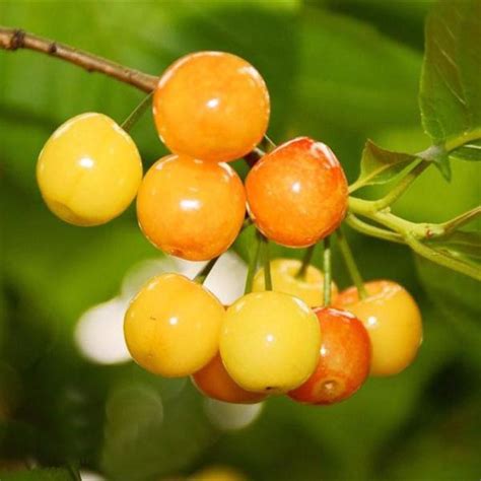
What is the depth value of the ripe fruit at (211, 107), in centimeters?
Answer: About 29.5 centimetres
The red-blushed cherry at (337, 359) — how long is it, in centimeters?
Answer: About 1.8 centimetres
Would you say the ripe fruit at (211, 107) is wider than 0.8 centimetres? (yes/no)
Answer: Yes
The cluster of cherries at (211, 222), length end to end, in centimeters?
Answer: About 7.1 centimetres
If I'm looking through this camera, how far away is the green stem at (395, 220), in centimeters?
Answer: About 32.2 centimetres
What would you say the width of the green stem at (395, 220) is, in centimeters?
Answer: About 0.3 centimetres
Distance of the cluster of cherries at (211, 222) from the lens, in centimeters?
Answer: About 30.2 centimetres
